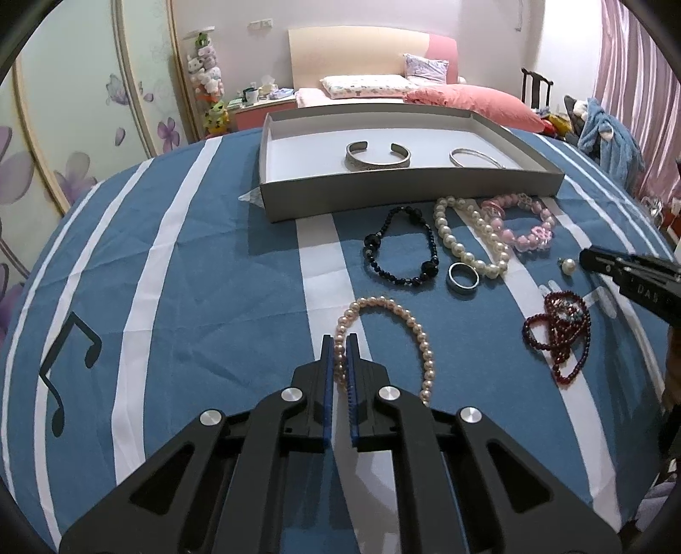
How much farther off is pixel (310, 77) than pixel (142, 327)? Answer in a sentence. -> Pixel (310, 77) sits deeper in the scene than pixel (142, 327), by 1.501 m.
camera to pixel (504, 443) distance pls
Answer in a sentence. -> Looking through the camera, pixel (504, 443) is about 0.046 m away.
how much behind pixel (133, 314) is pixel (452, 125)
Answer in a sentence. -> In this image, pixel (452, 125) is behind pixel (133, 314) by roughly 0.196 m.
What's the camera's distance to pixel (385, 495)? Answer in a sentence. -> The image puts pixel (385, 495) at a depth of 0.083 m.
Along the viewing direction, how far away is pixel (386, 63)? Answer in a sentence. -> Seen from the camera, pixel (386, 63) lies at a depth of 1.624 m.
